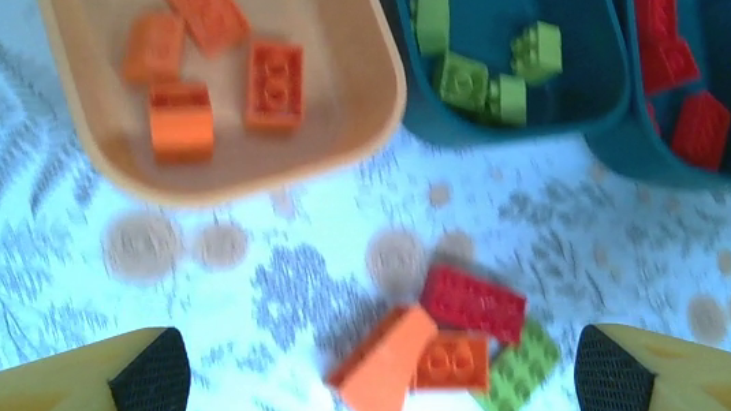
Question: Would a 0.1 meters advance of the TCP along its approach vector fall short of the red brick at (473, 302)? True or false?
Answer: True

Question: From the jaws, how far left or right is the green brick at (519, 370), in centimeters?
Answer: My estimate is 9.0 centimeters to the right.

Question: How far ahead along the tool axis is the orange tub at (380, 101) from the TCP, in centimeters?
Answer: 21.5 centimeters or so.

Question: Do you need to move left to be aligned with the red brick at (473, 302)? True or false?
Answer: False

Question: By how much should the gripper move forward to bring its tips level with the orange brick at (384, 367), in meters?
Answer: 0.134 meters.

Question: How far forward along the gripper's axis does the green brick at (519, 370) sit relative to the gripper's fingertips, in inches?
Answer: Approx. 6.6 inches.

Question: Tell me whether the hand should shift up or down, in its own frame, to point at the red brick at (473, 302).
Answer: It's down.

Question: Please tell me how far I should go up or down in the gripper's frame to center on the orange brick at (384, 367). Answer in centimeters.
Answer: It's 15.1 centimeters down in the gripper's frame.

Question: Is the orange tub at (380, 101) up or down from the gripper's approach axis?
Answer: Go down.

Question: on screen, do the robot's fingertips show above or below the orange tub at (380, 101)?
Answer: The robot's fingertips appear below the orange tub at (380, 101) in the camera image.

